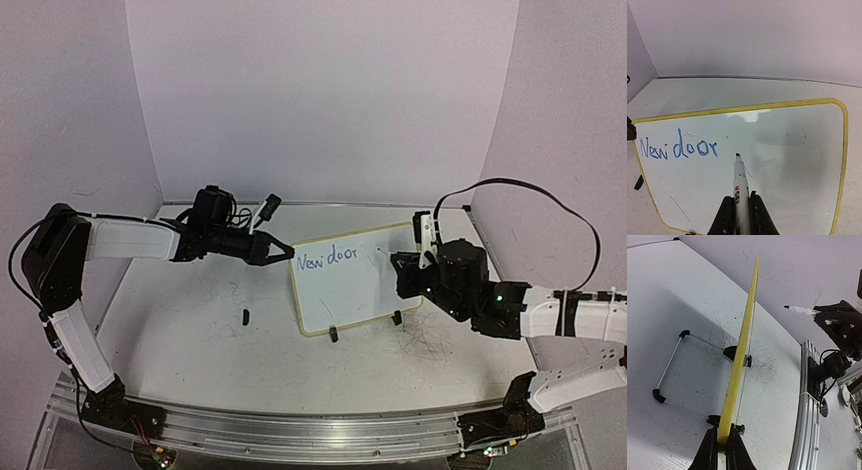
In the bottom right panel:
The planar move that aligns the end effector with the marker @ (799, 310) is 11 centimetres to the right and 4 centimetres up.
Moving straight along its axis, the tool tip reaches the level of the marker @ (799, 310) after 16 centimetres.
